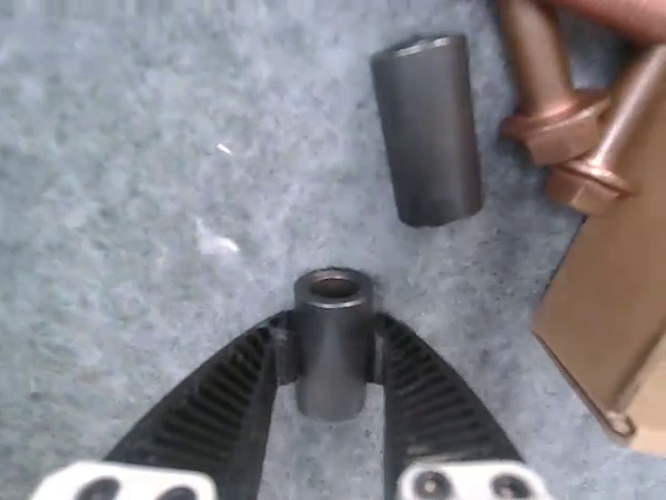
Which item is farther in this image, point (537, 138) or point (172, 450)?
point (537, 138)

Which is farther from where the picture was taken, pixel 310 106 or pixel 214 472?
pixel 310 106

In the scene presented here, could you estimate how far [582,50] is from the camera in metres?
0.113

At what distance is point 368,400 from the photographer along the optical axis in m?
0.146

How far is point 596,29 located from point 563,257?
5.9 cm

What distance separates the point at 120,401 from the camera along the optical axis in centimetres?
13.3

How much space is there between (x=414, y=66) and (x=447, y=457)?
0.078 m

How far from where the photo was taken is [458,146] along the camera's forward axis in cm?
10.9

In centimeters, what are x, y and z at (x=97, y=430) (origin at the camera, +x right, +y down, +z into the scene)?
(-7.1, 5.2, 13.6)

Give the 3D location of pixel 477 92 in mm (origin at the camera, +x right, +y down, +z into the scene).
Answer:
(32, -38, 112)

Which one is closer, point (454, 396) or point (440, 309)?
point (454, 396)

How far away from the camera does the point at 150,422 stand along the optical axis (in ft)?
0.285

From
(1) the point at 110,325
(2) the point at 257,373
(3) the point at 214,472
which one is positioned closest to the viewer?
(3) the point at 214,472

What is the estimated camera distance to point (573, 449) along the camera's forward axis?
161mm

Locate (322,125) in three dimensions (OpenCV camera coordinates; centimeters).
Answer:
(-0.5, -3.0, 11.2)

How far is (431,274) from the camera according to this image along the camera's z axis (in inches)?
5.11

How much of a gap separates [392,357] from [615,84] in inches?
3.32

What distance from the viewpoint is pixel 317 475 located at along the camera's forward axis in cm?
15.4

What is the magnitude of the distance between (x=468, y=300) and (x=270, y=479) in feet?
0.286

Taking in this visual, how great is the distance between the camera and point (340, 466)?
6.04 inches

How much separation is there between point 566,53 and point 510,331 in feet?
0.251

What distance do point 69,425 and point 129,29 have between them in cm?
10.8

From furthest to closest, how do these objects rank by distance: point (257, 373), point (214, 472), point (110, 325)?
point (110, 325), point (257, 373), point (214, 472)
